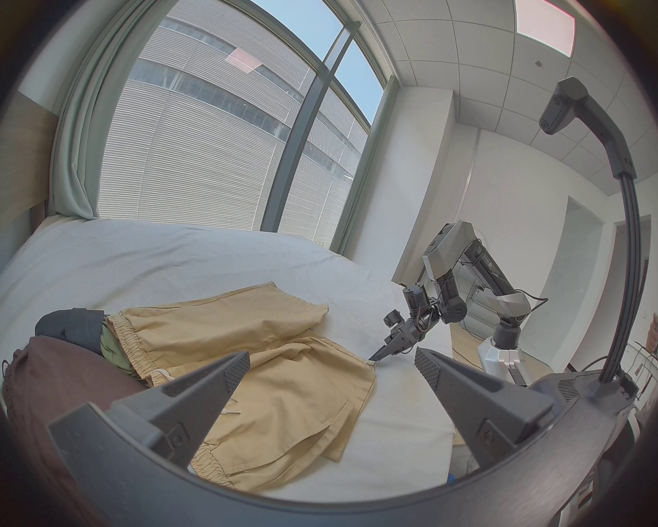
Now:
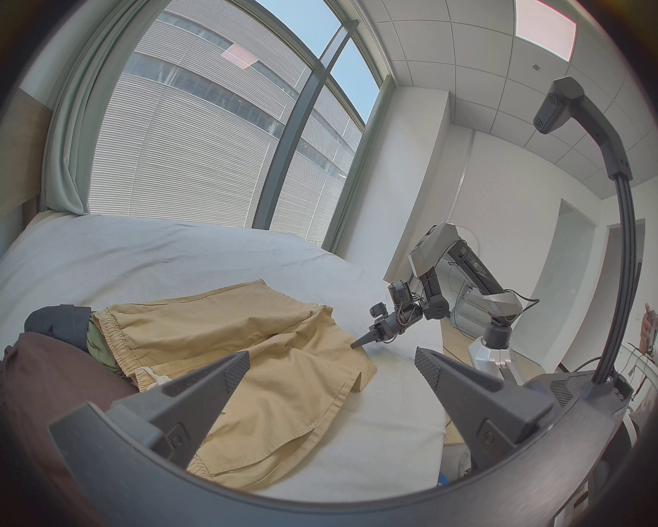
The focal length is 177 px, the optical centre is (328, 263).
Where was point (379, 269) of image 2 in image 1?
[388, 270]
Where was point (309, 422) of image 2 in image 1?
[324, 419]
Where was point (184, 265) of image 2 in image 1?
[195, 268]
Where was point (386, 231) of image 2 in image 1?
[393, 232]
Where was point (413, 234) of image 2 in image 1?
[421, 234]
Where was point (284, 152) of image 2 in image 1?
[291, 154]
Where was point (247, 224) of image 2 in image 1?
[255, 227]
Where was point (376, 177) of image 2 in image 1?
[382, 178]
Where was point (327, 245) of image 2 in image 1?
[335, 246]
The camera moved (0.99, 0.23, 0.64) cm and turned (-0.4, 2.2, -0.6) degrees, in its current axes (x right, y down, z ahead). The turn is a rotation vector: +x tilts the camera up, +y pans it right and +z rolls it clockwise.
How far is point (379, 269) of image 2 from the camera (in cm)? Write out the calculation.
In image 1: (388, 270)
Lens distortion: small
Without the rotation = (388, 270) rotated by (0.4, -2.2, 0.6) degrees = (380, 269)
Parallax in x = 380 − 379 = 1 px, too small to triangulate
Depth by eye ≈ 215.5 cm
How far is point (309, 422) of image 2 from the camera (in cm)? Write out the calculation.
In image 1: (324, 419)
Lens distortion: too large to triangulate
Depth by eye ≈ 20.7 cm
